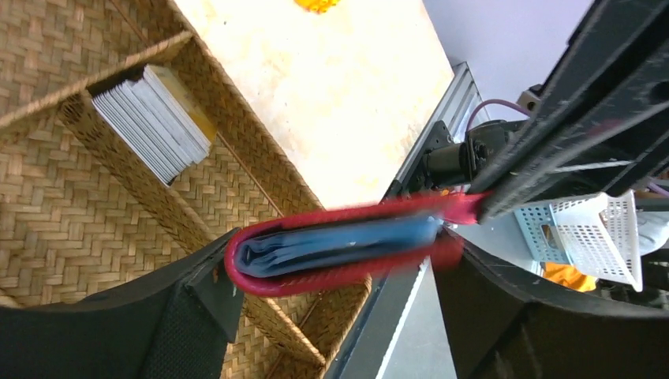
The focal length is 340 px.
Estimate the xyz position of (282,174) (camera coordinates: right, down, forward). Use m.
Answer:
(-0.048, -0.013, 0.282)

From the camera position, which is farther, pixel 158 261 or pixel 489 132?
pixel 489 132

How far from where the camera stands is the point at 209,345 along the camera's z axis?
0.101m

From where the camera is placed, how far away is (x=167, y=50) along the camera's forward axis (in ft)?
0.706

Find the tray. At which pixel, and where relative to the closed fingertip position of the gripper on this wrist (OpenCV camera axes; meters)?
[72, 205], offset (-0.168, -0.009, 0.062)

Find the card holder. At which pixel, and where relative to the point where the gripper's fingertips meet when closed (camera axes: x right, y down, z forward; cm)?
(331,276), offset (-0.3, 0.8, -4.1)

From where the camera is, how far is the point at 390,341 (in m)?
0.415

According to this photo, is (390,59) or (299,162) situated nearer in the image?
(299,162)

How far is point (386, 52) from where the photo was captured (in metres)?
0.504

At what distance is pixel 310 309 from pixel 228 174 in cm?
15.2

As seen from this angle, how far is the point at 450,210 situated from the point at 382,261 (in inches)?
2.14

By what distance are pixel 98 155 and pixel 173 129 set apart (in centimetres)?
7.0

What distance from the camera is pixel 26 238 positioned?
0.639ft

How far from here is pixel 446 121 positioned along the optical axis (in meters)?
0.613

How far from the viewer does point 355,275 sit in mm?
109

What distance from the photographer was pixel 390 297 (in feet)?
1.400

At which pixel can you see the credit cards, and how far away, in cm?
[153,118], 18.7 cm

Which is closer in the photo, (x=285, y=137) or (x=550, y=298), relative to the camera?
(x=550, y=298)

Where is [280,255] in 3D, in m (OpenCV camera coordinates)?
(-0.019, 0.021, 0.107)

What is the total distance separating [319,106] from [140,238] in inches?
8.95
